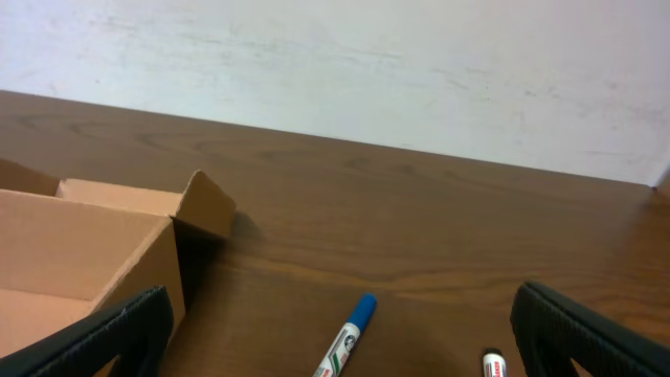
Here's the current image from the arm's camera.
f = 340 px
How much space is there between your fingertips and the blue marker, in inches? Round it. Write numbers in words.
Seven inches.
